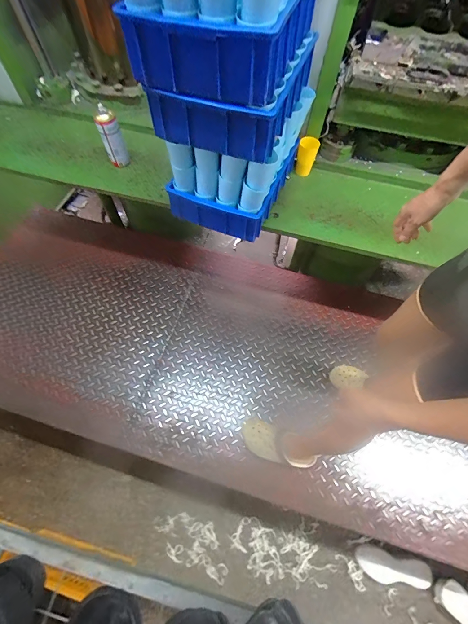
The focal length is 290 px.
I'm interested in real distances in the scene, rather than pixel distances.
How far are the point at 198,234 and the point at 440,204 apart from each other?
1.317m

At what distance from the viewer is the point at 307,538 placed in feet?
3.887

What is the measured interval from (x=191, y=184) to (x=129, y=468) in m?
1.230

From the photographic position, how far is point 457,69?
0.686m

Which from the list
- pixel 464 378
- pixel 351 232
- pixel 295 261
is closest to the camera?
pixel 464 378

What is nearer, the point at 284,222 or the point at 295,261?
the point at 284,222

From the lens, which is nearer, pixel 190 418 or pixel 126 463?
pixel 190 418

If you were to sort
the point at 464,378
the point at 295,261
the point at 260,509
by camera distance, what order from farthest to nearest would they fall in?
the point at 295,261, the point at 260,509, the point at 464,378

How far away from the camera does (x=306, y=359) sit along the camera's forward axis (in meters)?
1.096

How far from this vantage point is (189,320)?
115.1 centimetres

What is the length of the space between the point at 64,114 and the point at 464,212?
1313 mm

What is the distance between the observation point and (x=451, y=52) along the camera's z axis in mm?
681

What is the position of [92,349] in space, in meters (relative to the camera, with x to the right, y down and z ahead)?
(-0.531, 0.139, 1.086)

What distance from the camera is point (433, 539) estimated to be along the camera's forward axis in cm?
84.7

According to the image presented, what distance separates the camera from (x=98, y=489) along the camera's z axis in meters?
1.241

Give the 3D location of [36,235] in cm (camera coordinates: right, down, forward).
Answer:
(-84.4, -32.5, 123.1)

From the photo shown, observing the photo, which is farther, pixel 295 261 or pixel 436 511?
pixel 295 261

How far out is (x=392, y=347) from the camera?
3.491ft

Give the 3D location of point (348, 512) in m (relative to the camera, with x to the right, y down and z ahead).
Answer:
(0.347, 0.611, 0.877)

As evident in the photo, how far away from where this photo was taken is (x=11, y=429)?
4.179ft

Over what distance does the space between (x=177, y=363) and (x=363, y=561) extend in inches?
42.59

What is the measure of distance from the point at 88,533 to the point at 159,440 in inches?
23.54

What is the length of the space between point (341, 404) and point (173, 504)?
843 millimetres
